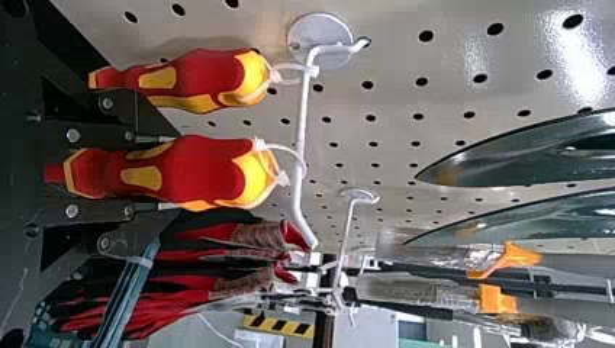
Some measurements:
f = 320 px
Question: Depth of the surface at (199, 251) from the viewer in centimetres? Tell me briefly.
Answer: Somewhere near 28 cm.

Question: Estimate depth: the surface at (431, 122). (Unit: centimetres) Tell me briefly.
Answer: Roughly 20 cm from the viewpoint.

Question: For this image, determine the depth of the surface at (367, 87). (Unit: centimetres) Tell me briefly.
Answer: The surface at (367, 87) sits about 18 cm away.

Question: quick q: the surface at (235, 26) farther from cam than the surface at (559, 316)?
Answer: Nope.

